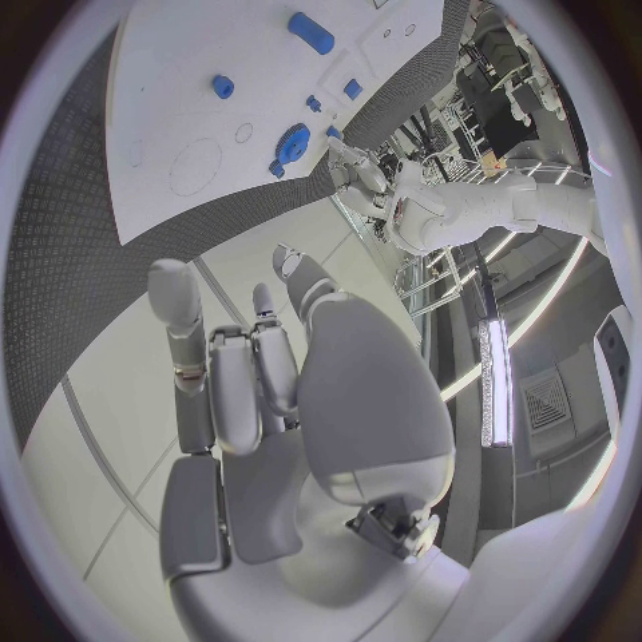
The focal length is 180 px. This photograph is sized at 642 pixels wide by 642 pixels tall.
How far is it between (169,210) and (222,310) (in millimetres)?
882

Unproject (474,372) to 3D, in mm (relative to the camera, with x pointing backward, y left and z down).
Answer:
(-1185, -1386, 356)

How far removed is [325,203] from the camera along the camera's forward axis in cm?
138.0

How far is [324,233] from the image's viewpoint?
1.353 m

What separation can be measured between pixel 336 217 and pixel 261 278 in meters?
0.779

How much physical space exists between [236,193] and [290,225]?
1.072 m

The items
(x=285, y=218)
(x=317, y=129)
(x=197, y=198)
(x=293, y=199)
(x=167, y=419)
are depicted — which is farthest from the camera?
(x=285, y=218)

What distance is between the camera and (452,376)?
2.059m

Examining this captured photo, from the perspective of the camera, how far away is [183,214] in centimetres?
18.7

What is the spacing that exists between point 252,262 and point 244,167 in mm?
940

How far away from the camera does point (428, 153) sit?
0.559 meters

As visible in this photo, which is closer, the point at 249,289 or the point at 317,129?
the point at 317,129

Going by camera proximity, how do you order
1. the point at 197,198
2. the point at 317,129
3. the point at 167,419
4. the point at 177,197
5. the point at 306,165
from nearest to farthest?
the point at 177,197 → the point at 197,198 → the point at 317,129 → the point at 306,165 → the point at 167,419

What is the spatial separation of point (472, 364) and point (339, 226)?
2259 mm

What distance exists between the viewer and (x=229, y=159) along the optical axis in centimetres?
17.6

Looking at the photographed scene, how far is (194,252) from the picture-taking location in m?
0.278

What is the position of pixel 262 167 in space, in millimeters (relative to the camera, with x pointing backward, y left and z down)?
(-244, 84, -199)

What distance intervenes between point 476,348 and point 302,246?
252.1cm

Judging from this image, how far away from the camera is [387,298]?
1449mm

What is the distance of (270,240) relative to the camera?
1.168m

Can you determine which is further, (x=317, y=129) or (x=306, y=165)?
(x=306, y=165)

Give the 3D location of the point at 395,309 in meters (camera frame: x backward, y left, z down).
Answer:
(-1.463, -0.690, -0.082)
